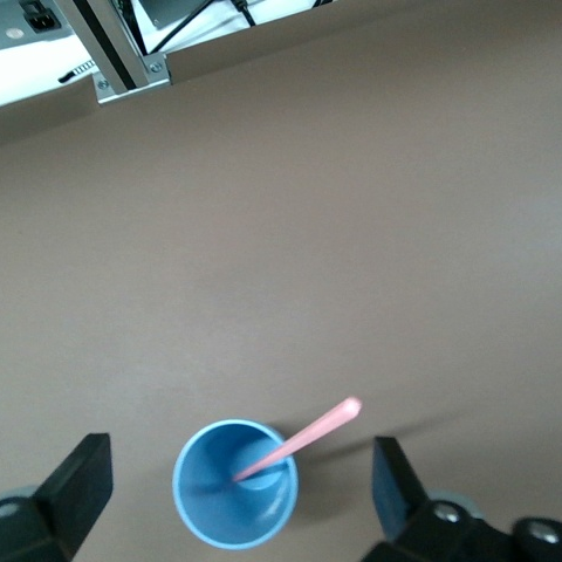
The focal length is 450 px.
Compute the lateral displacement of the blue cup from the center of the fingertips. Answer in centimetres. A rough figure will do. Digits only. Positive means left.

2

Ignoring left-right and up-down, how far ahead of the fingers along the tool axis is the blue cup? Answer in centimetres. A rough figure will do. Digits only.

15

